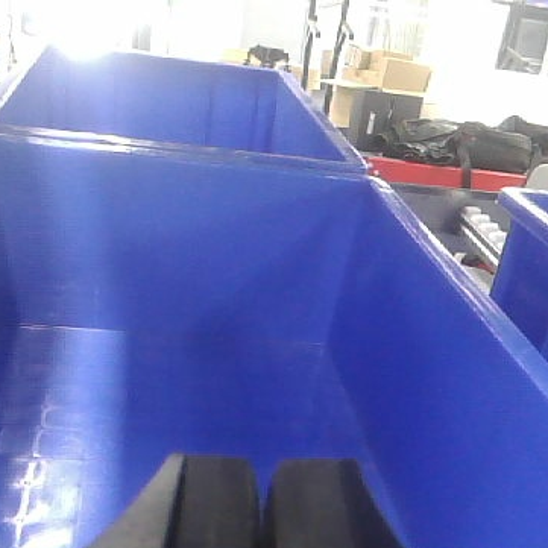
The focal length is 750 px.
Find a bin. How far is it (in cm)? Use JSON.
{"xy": [248, 113], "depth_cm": 104.1}
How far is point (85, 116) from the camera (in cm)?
102.6
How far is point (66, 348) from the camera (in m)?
0.644
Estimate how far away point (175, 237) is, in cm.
64.9
